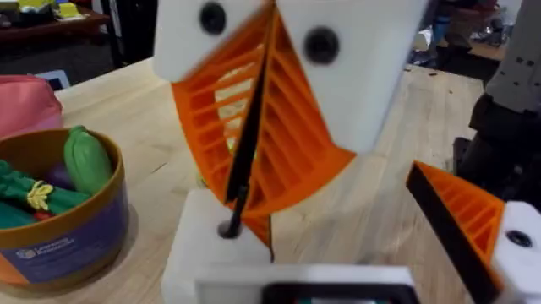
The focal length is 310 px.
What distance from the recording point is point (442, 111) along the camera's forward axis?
65.0 cm

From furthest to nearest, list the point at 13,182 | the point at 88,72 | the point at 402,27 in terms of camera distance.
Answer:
the point at 88,72 > the point at 13,182 > the point at 402,27

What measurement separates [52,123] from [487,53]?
1.686 metres

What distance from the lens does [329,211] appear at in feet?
1.286

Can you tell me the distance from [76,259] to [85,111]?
361 mm

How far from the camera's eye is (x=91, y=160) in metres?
0.292

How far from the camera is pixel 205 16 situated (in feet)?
0.401

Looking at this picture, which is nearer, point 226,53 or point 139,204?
point 226,53

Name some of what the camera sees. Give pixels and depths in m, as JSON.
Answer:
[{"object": "thin black screw", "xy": [239, 207], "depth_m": 0.157}, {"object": "pink bag", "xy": [24, 100], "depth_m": 0.435}, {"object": "white holder", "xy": [211, 248], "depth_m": 0.121}]

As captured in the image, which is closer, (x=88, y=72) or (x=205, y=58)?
(x=205, y=58)

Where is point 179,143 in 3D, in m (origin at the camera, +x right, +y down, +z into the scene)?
(-0.139, -0.018, 0.483)

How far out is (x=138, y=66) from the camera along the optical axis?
720mm

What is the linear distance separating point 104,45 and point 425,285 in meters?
3.878

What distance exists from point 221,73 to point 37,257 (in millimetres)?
220

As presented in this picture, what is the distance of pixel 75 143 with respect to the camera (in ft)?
0.968

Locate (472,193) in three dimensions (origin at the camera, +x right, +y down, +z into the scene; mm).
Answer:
(113, 21, 170)

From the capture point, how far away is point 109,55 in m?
3.132

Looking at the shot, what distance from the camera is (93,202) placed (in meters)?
0.247
